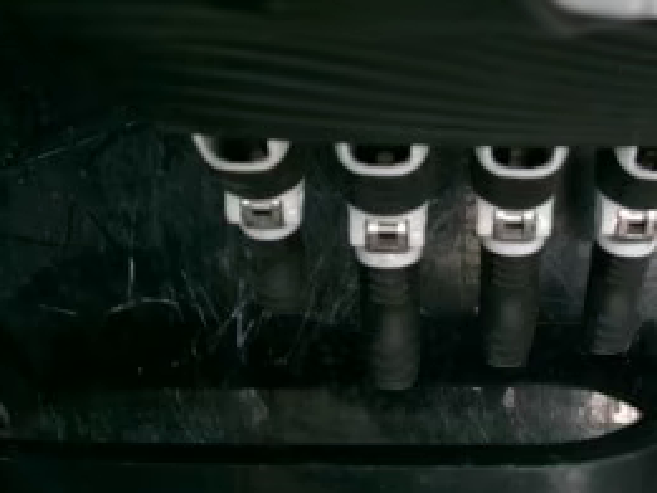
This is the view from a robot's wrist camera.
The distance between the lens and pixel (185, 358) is 20.8 centimeters.
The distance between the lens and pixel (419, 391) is 19.9 centimeters.
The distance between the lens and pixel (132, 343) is 20.9 centimeters.
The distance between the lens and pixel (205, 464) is 18.8 centimeters.
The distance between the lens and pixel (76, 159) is 19.2 centimeters.
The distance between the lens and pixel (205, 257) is 19.6 centimeters.
